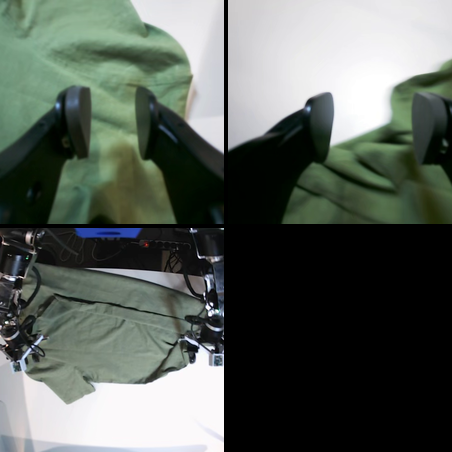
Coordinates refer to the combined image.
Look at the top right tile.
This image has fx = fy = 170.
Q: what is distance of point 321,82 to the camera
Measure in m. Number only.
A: 0.252
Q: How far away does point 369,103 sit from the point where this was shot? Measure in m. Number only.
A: 0.214
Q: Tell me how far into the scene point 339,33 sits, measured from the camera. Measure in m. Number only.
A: 0.284
